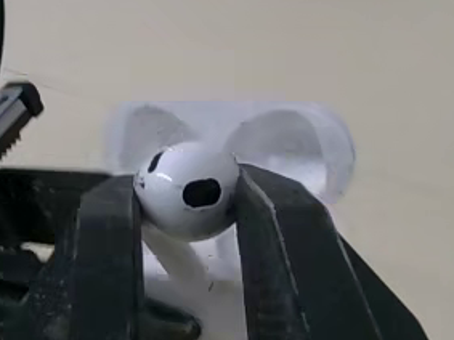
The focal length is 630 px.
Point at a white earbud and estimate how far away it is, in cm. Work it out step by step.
Position in the image: (186, 183)
Edge pixels: (186, 143), (186, 241)
Apparent size = 241 − 143 = 98 px
Real size ≈ 1.5 cm
Distance = focal length × real size / apparent size = 630 × 1.5 / 98 = 9.6 cm
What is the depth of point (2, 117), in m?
0.186
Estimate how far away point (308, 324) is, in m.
0.063
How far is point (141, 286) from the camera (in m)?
0.071
